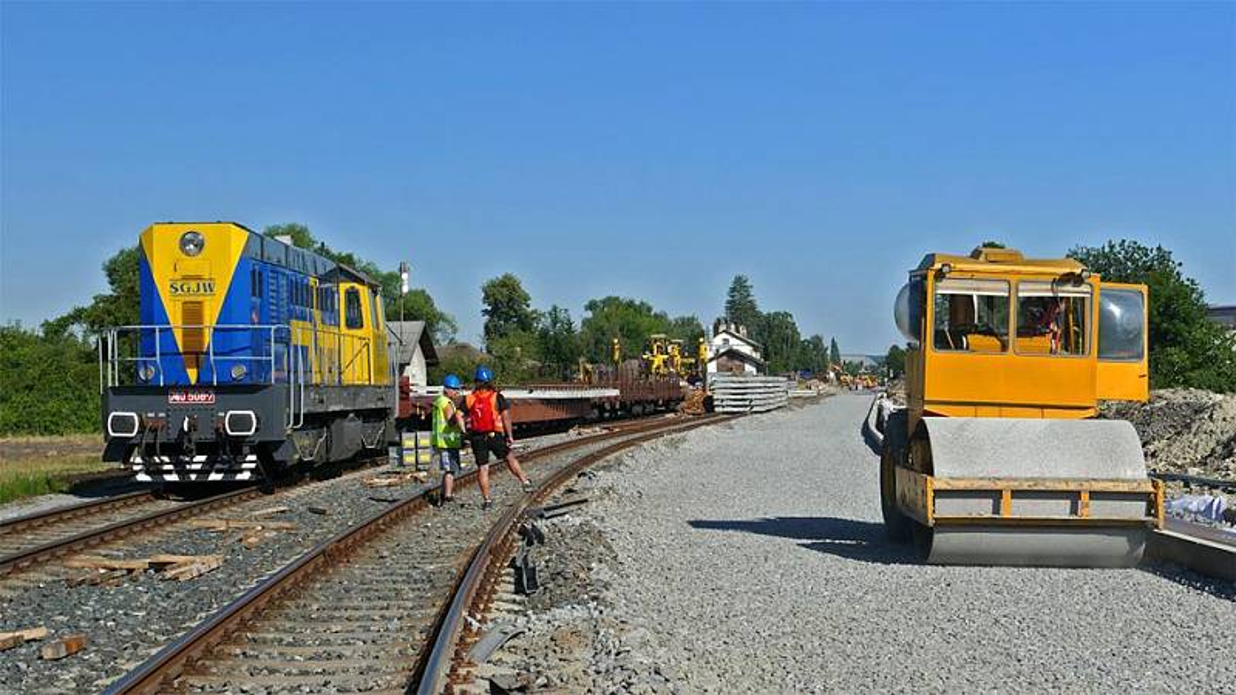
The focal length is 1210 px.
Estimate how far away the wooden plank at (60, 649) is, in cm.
710.5
